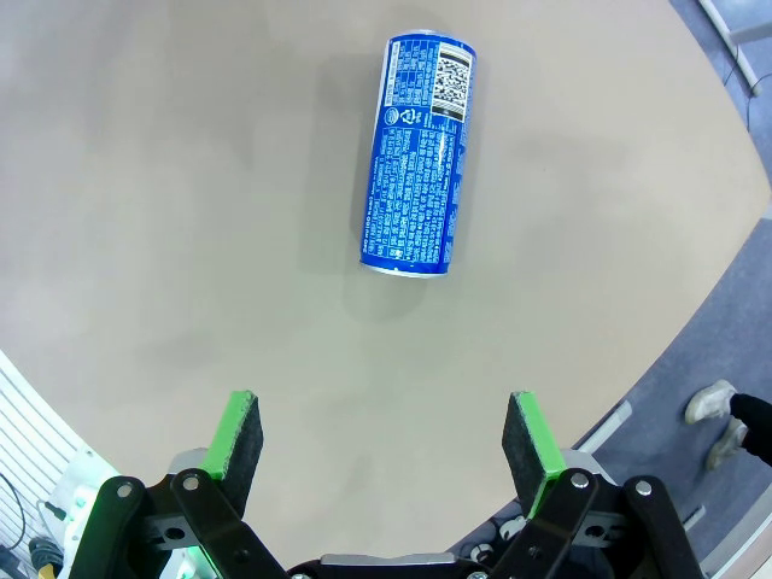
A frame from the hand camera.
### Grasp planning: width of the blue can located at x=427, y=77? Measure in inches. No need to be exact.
2

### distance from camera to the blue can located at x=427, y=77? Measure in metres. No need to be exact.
0.21

